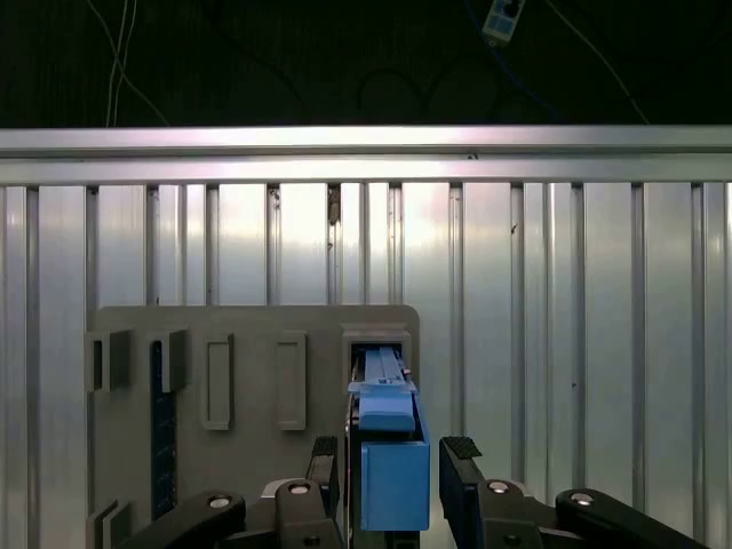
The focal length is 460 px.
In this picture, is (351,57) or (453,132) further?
(351,57)

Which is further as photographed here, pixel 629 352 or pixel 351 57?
pixel 351 57

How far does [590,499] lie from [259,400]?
217 mm

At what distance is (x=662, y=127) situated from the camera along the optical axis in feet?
0.97

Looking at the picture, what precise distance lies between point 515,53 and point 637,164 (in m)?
0.99

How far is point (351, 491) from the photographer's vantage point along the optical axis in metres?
0.14

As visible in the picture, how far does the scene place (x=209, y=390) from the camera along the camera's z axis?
281mm

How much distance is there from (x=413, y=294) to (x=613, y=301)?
133 mm

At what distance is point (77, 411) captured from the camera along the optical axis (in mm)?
296

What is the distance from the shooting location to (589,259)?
0.30m

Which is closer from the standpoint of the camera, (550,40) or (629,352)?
(629,352)

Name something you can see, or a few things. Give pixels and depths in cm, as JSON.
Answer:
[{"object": "ribbed metal table", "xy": [572, 343], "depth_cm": 29.9}, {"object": "disk", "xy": [395, 486], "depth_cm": 13.6}, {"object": "grey slotted holder", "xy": [246, 343], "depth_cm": 28.8}]

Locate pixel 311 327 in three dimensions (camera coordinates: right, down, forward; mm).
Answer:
(-33, 30, 287)

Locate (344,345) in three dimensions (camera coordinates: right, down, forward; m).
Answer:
(-0.010, 0.037, 0.254)

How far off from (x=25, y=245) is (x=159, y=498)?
18.6 cm

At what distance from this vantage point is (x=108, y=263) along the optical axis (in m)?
0.30

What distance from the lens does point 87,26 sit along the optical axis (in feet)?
3.75

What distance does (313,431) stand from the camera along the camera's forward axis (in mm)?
287
